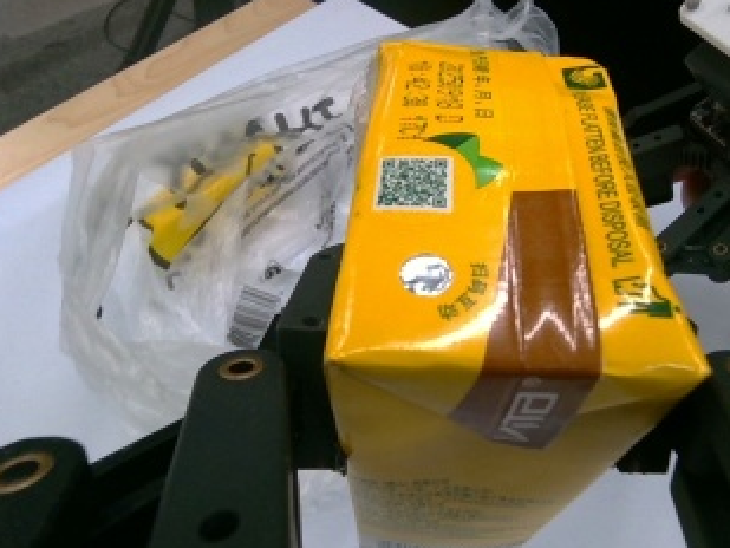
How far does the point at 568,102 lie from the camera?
8.8cm

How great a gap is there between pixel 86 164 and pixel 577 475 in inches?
8.98

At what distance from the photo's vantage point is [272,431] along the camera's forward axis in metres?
0.063

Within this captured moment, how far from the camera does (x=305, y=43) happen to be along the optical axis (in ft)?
1.458

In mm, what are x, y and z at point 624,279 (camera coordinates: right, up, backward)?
(35, -1, -66)

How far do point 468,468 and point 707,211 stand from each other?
187 millimetres

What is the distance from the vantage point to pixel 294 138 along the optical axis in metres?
0.317

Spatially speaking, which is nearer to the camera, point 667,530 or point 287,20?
point 667,530

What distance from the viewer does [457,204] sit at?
0.074m

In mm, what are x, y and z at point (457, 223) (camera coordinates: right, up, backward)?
(13, 7, -72)

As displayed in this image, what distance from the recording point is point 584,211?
0.073 meters

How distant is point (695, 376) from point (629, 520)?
0.251 m

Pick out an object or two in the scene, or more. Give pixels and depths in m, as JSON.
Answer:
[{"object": "carton", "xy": [485, 286], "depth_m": 0.066}]

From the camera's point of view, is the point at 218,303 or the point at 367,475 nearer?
the point at 367,475

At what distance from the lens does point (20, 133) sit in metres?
0.369

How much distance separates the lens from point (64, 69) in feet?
4.412

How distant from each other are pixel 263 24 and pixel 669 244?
16.27 inches

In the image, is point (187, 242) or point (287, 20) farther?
point (287, 20)
